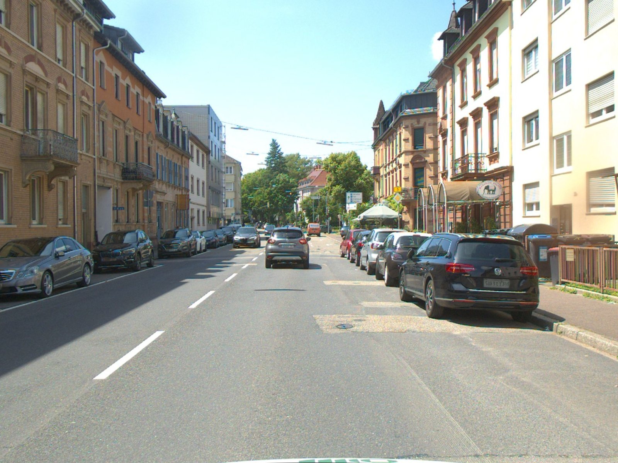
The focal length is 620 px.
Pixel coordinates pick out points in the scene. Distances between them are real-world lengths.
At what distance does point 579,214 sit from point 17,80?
20306 mm

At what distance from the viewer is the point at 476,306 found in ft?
33.0

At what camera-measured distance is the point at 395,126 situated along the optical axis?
60746 mm

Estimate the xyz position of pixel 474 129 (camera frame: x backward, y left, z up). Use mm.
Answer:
(-33367, -8857, 5214)

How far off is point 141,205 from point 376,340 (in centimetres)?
3515

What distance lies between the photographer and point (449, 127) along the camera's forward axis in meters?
38.3

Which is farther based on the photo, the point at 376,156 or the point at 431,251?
the point at 376,156

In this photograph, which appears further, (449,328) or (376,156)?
(376,156)

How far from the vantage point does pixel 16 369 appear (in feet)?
23.2

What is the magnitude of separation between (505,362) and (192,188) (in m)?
57.1

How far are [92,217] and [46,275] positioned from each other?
16208 mm

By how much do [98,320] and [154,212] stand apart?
115 feet

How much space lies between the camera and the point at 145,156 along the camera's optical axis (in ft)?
138

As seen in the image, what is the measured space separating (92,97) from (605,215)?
23.8 meters

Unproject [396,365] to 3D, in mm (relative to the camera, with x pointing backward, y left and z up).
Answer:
(-7104, -993, -1453)

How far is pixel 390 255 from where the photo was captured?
17431mm

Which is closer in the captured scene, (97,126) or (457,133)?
(97,126)

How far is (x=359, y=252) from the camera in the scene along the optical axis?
26.2 meters

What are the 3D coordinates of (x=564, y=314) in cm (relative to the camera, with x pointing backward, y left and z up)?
(-1097, -452, -140)

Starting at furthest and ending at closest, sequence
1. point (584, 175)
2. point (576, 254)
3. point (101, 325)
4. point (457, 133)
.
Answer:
point (457, 133)
point (584, 175)
point (576, 254)
point (101, 325)

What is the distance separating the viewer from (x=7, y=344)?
8.74 metres

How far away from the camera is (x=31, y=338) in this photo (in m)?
9.26

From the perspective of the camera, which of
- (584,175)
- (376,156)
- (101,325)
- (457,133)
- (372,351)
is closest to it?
(372,351)
